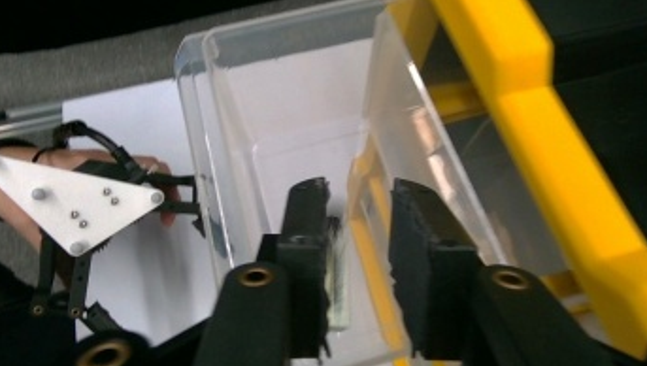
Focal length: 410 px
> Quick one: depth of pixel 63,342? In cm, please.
It's 45.7 centimetres away.
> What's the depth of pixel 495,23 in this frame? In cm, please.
The camera is 12.3 centimetres from pixel 495,23.
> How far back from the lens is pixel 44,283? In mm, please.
That's 279 millimetres.
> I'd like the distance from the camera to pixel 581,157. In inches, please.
Depth: 4.4 inches.
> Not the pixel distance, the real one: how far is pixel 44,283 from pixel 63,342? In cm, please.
My estimate is 23.3 centimetres.
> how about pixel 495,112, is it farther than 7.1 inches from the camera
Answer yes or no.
no
